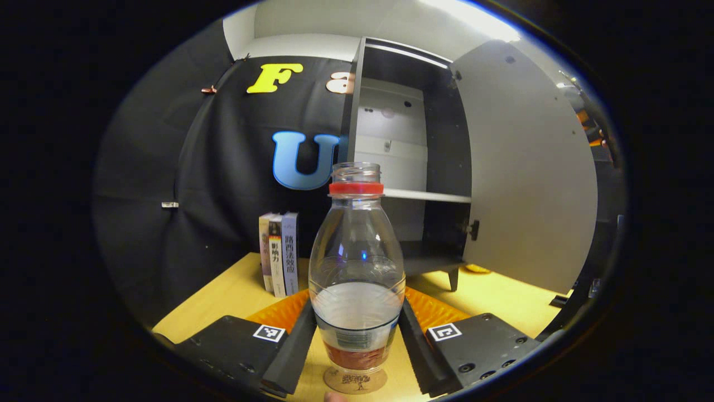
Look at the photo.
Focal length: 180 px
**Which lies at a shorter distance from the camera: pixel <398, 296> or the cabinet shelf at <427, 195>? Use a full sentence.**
Comparing how far pixel <398, 296> and the cabinet shelf at <427, 195> are from the camera, the nearer is pixel <398, 296>.

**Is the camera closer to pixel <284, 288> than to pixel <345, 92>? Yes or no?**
yes

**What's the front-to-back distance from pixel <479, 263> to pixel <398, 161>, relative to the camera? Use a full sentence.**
Compared with pixel <479, 263>, pixel <398, 161> is farther from the lens by 11.9 inches.

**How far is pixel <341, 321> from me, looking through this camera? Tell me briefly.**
The distance between the lens and pixel <341, 321> is 3.2 inches.

